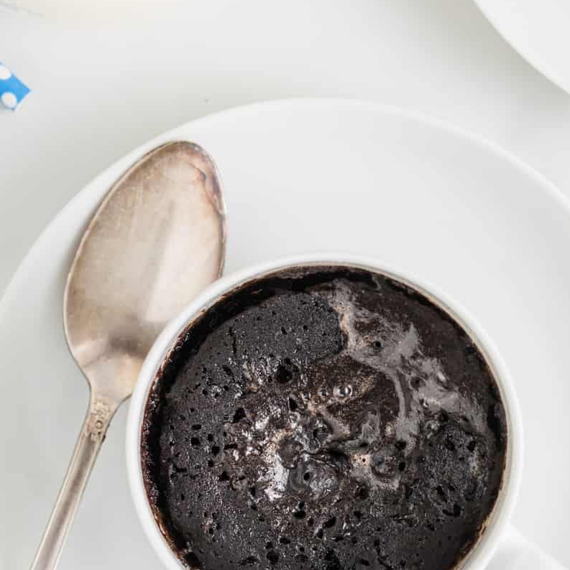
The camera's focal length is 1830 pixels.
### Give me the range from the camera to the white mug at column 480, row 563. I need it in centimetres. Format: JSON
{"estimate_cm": 35.8}

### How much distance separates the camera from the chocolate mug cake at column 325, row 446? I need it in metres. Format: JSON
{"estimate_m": 0.367}

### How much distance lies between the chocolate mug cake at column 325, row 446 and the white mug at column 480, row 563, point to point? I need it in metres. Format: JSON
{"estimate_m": 0.039}

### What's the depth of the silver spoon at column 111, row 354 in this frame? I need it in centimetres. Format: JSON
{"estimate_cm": 39.4}

